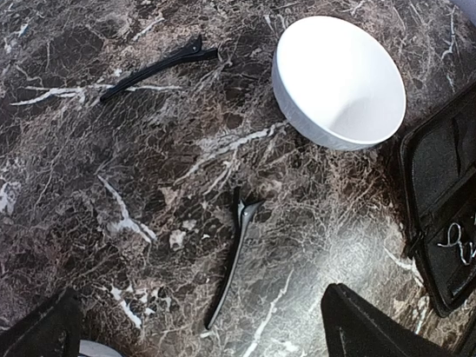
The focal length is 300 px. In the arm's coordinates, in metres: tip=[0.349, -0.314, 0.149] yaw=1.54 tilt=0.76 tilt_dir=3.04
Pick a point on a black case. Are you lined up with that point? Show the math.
Black case: at (441, 150)
Where the gripper would land, going straight down: (190, 275)
Error right in the image ≈ 0.255 m
Error up in the image ≈ 0.093 m
Image right, in the arm's axes = (cos(yaw), sin(yaw)) = (cos(1.54), sin(1.54)) = (0.031, 1.000)
Image up, in the arm's axes = (-sin(yaw), cos(yaw)) = (-1.000, 0.031)
Move = error right × image right + error up × image up = 0.255 × (0.031, 1.000) + 0.093 × (-1.000, 0.031) = (-0.085, 0.258) m
New position = tip + move = (0.349, -0.314) + (-0.085, 0.258) = (0.264, -0.056) m
Distance to move = √((-0.085)² + 0.258²) = 0.272 m
Lined up (within 0.02 m)? 0.272 ≥ 0.02, so no
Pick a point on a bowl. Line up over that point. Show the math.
Bowl: at (337, 81)
Where the gripper would land, going straight down: (190, 275)
Error right in the image ≈ 0.137 m
Error up in the image ≈ 0.162 m
Image right, in the arm's axes = (cos(yaw), sin(yaw)) = (cos(1.54), sin(1.54)) = (0.031, 1.000)
Image up, in the arm's axes = (-sin(yaw), cos(yaw)) = (-1.000, 0.031)
Move = error right × image right + error up × image up = 0.137 × (0.031, 1.000) + 0.162 × (-1.000, 0.031) = (-0.158, 0.142) m
New position = tip + move = (0.349, -0.314) + (-0.158, 0.142) = (0.191, -0.172) m
Distance to move = √((-0.158)² + 0.142²) = 0.212 m
Lined up already (within 0.02 m)? 0.212 ≥ 0.02, so no
